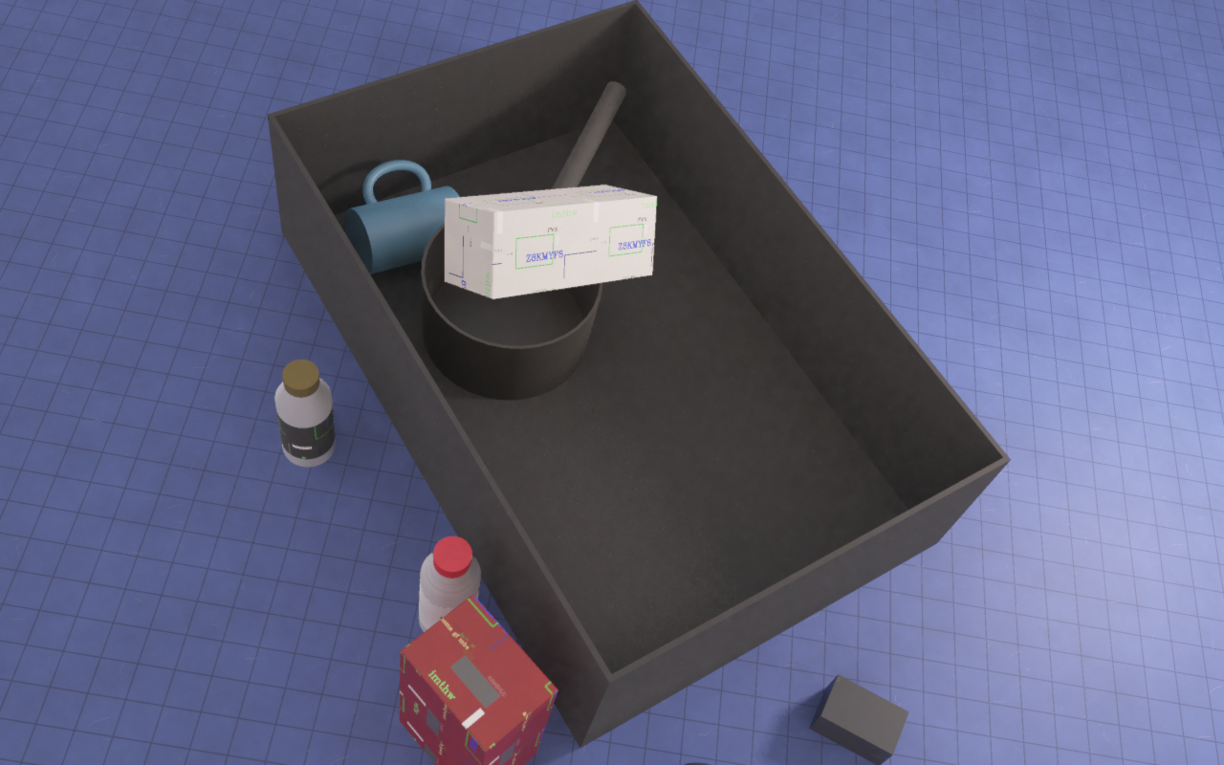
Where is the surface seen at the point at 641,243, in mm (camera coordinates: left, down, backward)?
(-26, -125, -1120)

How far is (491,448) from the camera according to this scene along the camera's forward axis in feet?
3.838

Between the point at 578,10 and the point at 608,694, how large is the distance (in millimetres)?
896

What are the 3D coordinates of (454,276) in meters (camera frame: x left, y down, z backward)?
(0.134, -0.090, -1.061)

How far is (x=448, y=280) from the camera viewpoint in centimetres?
107.0

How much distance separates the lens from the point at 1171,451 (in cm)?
128.8

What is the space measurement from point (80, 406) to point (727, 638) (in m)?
0.619

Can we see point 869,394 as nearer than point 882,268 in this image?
Yes

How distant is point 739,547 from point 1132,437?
0.453 metres

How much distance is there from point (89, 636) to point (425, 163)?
567 millimetres

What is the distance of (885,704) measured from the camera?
1059 millimetres

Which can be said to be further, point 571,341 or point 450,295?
point 450,295

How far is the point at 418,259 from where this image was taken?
123.4cm

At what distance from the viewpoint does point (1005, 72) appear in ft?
5.118

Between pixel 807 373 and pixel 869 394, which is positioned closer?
pixel 869 394

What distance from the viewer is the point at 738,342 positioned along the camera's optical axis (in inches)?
50.25

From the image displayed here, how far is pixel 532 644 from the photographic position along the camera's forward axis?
40.99 inches
